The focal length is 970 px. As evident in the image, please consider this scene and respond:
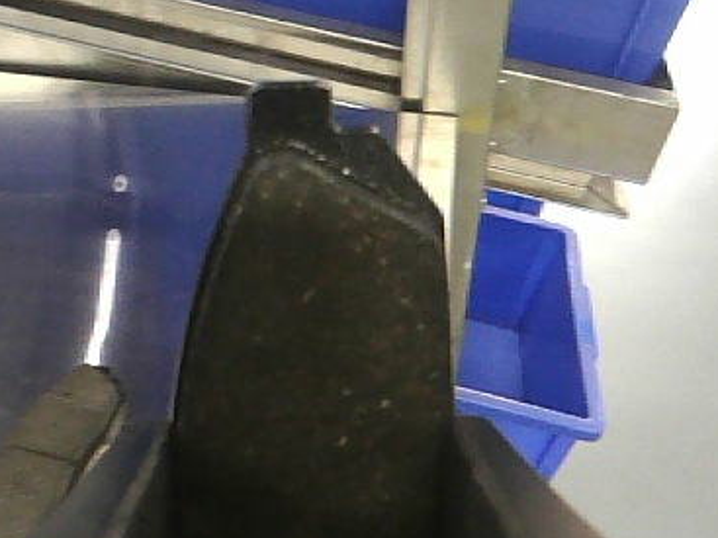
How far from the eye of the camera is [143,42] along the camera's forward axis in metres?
0.68

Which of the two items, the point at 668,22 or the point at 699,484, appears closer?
the point at 668,22

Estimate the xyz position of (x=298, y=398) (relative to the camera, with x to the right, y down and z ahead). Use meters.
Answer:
(-0.007, 0.015, 0.115)

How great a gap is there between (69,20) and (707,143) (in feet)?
6.02

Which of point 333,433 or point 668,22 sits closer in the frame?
point 333,433

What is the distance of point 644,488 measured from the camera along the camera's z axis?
1.47 m

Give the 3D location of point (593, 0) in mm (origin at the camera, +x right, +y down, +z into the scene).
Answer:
(166, -190, 694)

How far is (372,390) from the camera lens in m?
0.12

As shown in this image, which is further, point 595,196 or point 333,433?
point 595,196

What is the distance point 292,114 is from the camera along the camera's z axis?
12.0cm

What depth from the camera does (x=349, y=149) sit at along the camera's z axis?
0.12 meters

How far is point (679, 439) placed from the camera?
154.5 centimetres

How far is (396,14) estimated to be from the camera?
2.346 ft

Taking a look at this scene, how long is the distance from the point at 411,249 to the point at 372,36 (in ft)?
1.94

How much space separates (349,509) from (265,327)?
2.5cm

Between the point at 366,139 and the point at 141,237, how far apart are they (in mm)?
418

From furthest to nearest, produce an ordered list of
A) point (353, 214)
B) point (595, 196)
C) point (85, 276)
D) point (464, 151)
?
point (595, 196) → point (464, 151) → point (85, 276) → point (353, 214)

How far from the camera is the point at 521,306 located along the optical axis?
4.495ft

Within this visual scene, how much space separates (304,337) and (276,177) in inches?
0.76

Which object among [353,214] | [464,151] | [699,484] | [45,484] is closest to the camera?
[353,214]

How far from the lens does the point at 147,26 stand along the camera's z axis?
2.267ft

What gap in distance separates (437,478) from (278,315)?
0.090 feet

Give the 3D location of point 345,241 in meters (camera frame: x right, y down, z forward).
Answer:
(-0.002, -0.003, 0.113)
